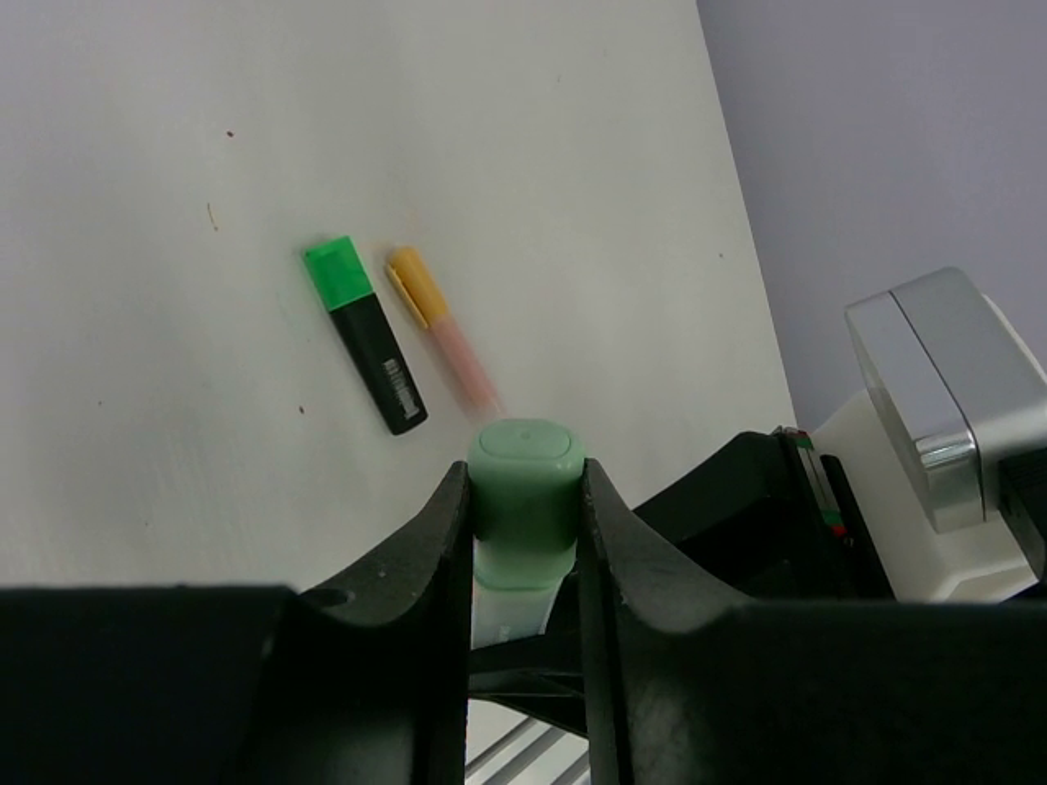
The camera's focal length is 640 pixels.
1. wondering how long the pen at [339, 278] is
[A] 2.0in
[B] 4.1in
[B] 4.1in
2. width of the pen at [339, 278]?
1.0in.
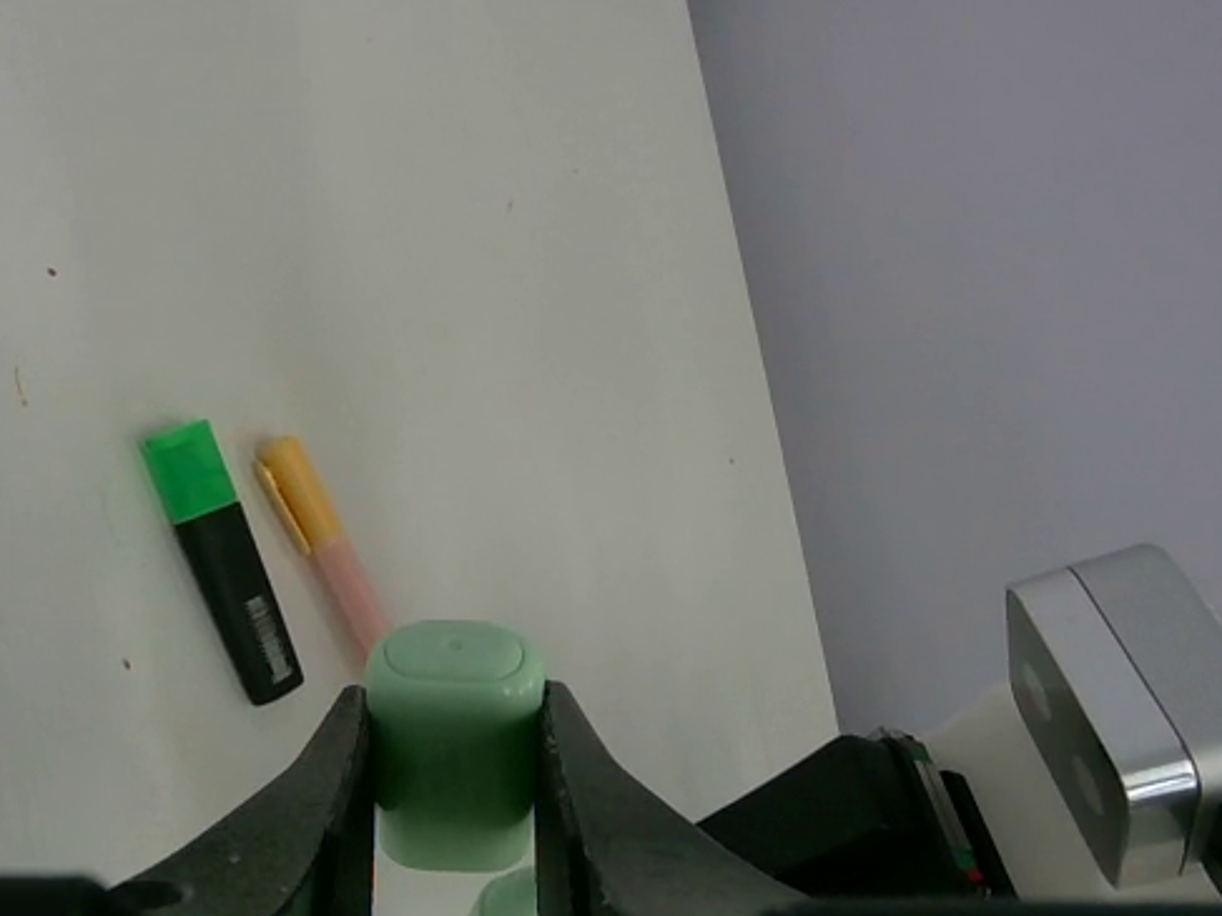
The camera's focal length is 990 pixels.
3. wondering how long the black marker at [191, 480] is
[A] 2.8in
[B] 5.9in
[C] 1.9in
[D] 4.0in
[D] 4.0in
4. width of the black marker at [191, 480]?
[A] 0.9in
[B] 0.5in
[A] 0.9in
